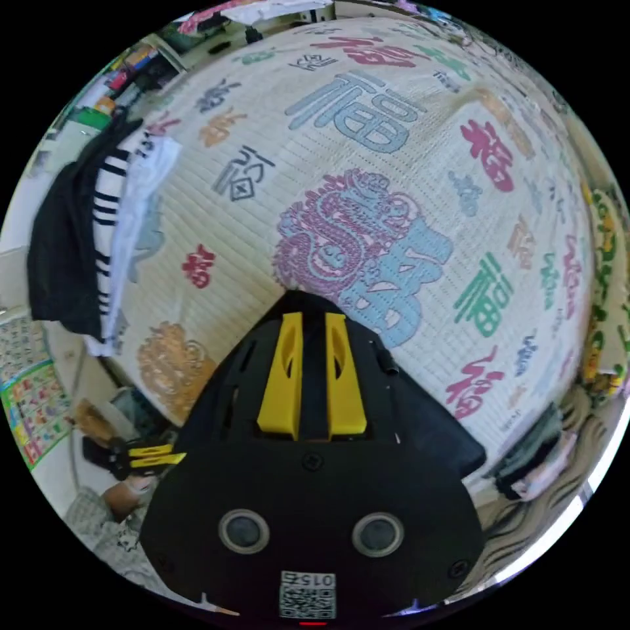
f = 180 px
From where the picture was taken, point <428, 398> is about 0.13m away.
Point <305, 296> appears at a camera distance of 0.12m.
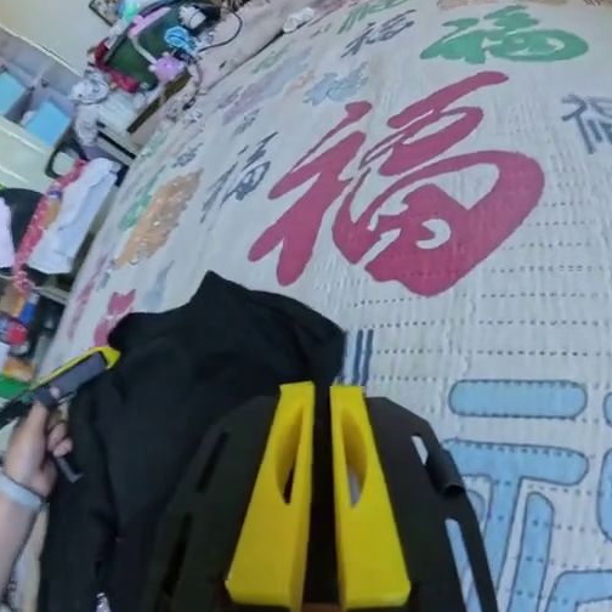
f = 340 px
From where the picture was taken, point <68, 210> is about 1.12m away.
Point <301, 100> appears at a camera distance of 0.40m.
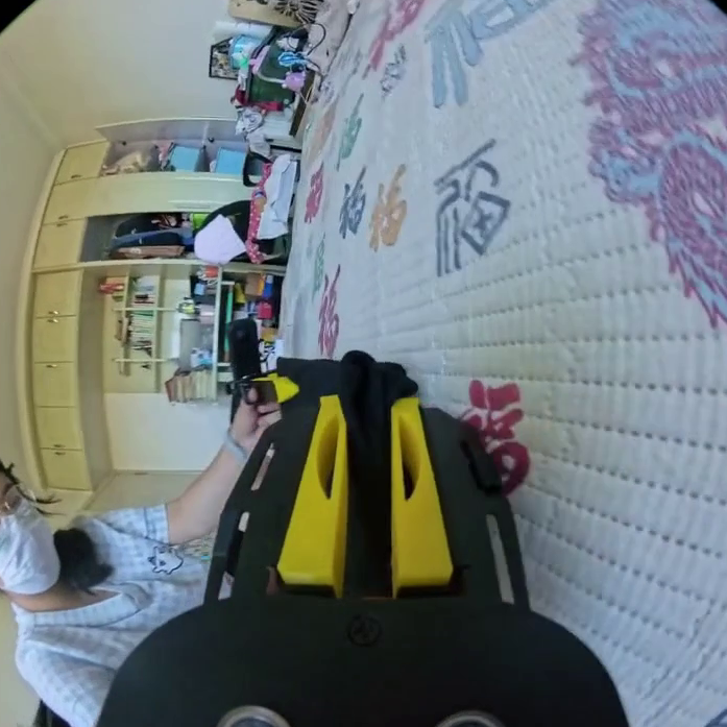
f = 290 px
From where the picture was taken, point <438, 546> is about 0.06m away.
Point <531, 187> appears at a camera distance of 0.09m.
